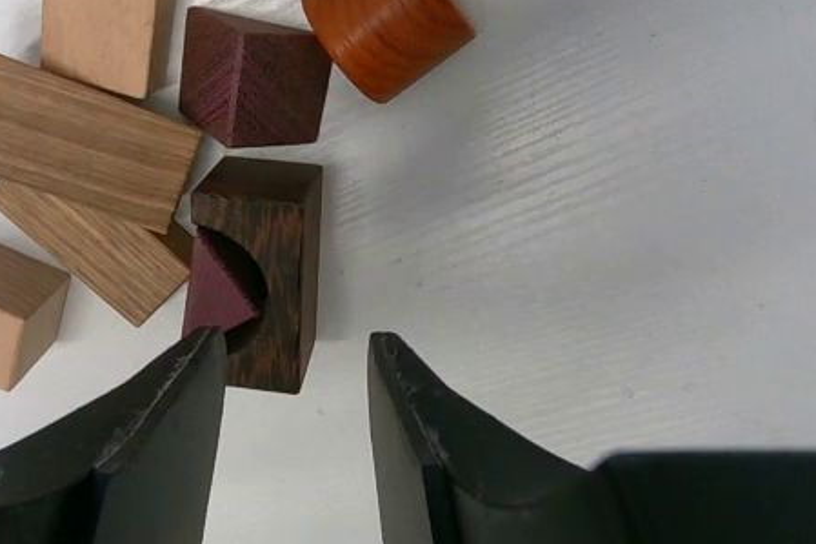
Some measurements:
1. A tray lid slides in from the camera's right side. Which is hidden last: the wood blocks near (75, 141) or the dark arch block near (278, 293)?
The wood blocks.
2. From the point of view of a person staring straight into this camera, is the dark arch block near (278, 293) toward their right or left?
Right.
